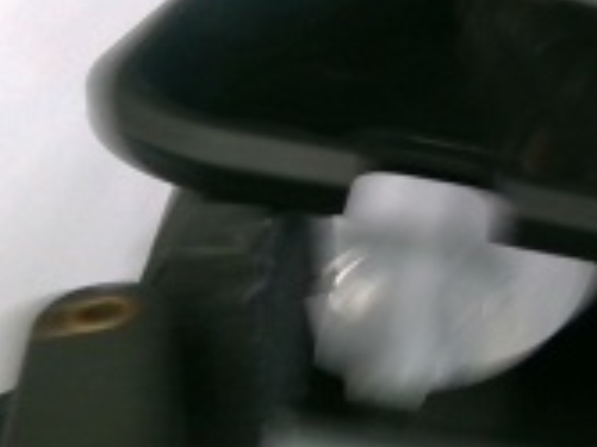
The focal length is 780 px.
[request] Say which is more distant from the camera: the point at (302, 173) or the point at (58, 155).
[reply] The point at (58, 155).
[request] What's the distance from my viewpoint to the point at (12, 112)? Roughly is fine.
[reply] Approximately 225 mm.
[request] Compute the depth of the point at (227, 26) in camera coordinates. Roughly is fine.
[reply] Approximately 94 mm.
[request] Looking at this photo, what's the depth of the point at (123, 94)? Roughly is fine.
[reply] Approximately 85 mm.
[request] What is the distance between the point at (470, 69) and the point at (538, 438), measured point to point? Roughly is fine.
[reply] Approximately 48 mm.
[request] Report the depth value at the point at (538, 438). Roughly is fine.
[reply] Approximately 99 mm.
